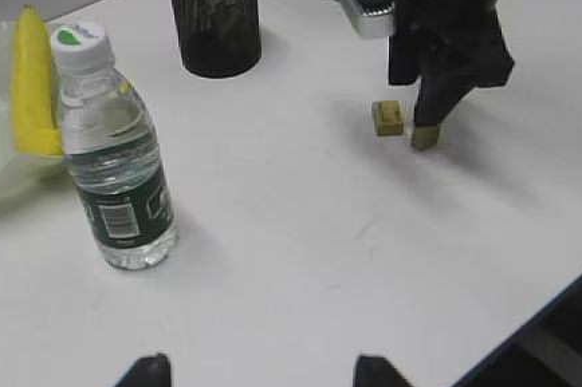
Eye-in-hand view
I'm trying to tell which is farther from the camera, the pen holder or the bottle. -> the pen holder
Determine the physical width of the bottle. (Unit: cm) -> Around 5.4 centimeters across.
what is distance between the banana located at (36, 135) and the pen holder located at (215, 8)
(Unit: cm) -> approx 18.9 centimeters
